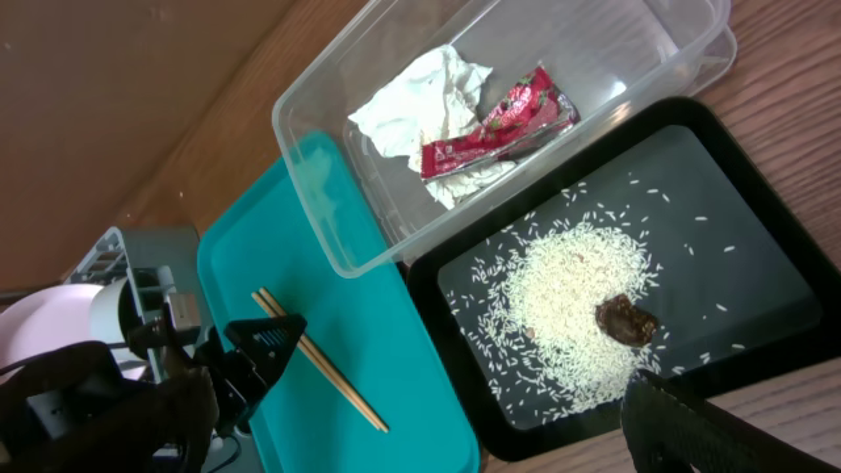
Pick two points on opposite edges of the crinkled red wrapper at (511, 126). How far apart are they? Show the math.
Actual span ≈ 12.4 cm
Edge pixels: (434, 179), (561, 92)
Span in pixels = √((561 − 434)² + (179 − 92)²) = 154 px
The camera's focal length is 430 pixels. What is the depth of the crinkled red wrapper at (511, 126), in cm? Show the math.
Distance = focal length × actual span ÷ span in pixels = 430 × 12.4 ÷ 154 = 34.6 cm
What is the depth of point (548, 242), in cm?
36.2
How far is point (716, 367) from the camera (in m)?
0.30
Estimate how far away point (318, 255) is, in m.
0.50
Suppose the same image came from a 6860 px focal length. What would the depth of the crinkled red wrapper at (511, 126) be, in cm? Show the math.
Distance = focal length × actual span ÷ span in pixels = 6860 × 12.4 ÷ 154 = 552.4 cm
